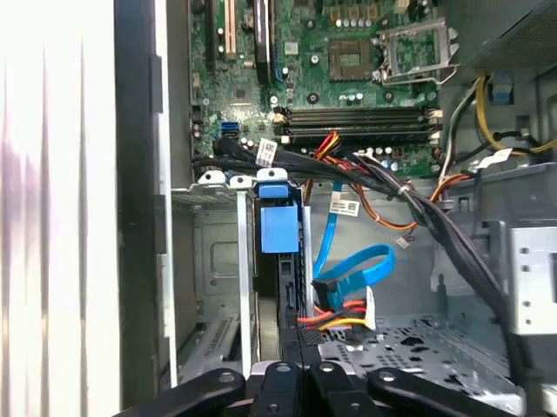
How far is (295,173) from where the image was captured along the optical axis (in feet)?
0.90

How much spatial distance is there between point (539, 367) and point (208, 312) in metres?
0.27

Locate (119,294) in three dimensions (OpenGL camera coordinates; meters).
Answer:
(-0.082, -0.043, -0.180)

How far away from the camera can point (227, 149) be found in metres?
0.29

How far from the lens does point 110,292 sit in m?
0.36

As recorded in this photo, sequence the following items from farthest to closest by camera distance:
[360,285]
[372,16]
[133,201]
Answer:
1. [372,16]
2. [360,285]
3. [133,201]

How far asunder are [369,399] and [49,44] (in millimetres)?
440

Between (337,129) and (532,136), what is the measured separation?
203mm

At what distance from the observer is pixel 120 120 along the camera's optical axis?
0.18m

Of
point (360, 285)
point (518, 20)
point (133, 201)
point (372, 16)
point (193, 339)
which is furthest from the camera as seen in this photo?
point (372, 16)

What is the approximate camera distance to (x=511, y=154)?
259 millimetres

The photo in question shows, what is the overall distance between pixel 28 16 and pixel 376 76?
36.8 cm

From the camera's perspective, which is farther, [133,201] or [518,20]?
[518,20]

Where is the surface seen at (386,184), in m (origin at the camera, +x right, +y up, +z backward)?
(0.090, 0.023, -0.282)

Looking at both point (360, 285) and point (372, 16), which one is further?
point (372, 16)

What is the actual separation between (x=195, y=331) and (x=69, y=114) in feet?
0.85

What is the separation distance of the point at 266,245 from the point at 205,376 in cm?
9.4

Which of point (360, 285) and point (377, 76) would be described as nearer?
point (360, 285)

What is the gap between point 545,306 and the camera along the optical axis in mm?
194

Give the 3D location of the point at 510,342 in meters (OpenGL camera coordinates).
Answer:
(0.144, -0.081, -0.210)

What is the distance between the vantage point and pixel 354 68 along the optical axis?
340 millimetres

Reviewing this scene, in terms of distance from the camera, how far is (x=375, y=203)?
0.35 meters

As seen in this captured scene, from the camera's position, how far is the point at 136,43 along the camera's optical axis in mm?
181
